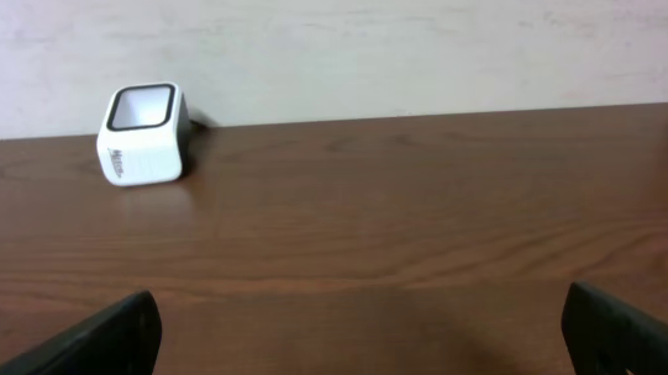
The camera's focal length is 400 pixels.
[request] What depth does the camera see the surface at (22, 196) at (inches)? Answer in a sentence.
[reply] The distance between the camera and the surface at (22, 196) comes out to 19in.
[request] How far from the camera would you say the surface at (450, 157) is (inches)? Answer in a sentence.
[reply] The image puts the surface at (450, 157) at a depth of 18in.
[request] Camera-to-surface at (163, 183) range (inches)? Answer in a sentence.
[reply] Along the camera's viewing axis, the surface at (163, 183) is 19in out.
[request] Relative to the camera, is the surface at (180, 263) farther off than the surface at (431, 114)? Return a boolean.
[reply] False
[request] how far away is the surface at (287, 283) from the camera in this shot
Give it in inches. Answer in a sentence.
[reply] The surface at (287, 283) appears at a camera distance of 13in.
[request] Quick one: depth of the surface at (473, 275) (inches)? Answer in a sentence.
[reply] The estimated depth of the surface at (473, 275) from the camera is 12in.
